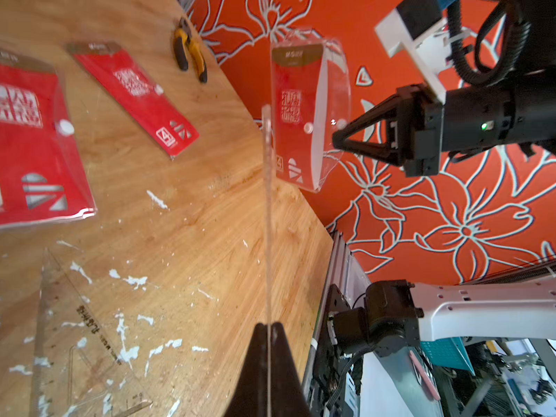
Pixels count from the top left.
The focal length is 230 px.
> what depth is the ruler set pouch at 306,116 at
27 centimeters
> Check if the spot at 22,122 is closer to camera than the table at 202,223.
yes
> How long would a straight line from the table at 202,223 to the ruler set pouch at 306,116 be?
18 centimeters
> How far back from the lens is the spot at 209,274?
28 centimeters
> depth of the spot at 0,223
15 centimeters
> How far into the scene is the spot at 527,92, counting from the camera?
21 centimeters
